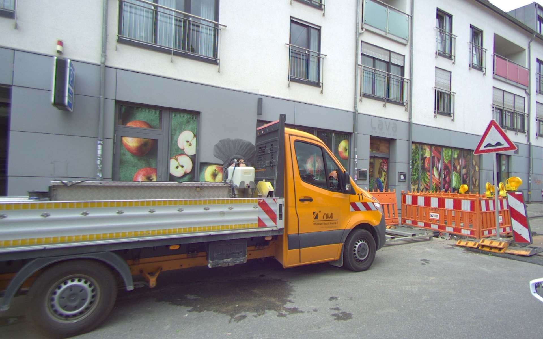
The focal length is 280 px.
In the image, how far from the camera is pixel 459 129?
14.4 meters

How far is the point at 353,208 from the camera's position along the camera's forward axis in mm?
4601

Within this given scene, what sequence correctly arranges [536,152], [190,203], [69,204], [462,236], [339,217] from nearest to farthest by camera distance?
[69,204], [190,203], [339,217], [462,236], [536,152]

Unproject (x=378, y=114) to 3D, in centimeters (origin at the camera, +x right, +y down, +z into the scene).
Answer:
(436, -227, 1155)

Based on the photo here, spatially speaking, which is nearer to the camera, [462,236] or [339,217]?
[339,217]

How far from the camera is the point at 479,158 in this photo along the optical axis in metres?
15.2

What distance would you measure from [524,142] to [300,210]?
20813 millimetres

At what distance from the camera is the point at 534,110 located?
18501 mm

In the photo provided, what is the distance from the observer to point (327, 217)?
14.2ft

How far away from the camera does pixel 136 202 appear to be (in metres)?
2.94

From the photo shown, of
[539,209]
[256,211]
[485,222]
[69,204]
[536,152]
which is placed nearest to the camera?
[69,204]

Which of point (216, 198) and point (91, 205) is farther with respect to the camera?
point (216, 198)

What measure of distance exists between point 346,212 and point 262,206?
1.58 meters

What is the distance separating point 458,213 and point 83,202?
33.0ft

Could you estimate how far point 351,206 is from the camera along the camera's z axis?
4.61 metres

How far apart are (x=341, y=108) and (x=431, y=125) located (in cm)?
545

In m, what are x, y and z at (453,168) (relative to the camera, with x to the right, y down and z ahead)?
(9.22, -0.13, 14.29)

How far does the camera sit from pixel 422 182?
13143 millimetres

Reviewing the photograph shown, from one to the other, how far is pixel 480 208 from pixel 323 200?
5.11 metres

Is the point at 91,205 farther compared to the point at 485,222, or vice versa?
the point at 485,222

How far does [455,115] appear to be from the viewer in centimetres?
1421

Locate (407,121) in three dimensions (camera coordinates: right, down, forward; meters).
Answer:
(5.93, -2.16, 12.35)

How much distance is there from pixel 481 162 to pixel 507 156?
298 cm
